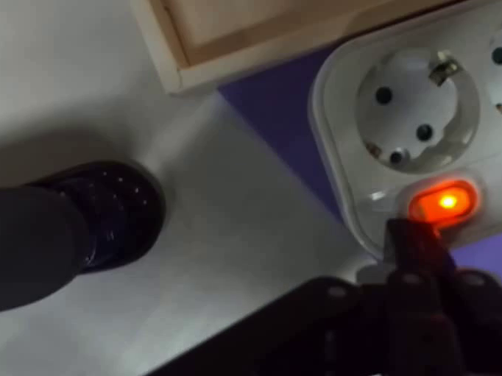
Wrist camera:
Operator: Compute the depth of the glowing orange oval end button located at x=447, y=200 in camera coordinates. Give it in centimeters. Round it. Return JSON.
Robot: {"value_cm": 17}
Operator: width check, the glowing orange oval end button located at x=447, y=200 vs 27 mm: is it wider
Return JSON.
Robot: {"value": false}
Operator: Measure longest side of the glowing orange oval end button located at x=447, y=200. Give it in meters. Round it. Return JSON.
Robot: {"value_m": 0.02}
